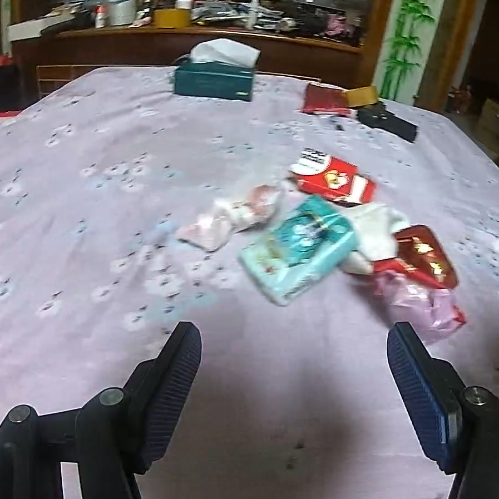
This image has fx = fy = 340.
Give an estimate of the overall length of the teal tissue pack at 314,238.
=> Around 3.2in long.
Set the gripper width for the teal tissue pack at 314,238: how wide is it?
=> About 2.0in.
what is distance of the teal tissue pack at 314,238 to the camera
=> Approximately 9.7in.
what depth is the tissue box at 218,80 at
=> About 21.4in from the camera.
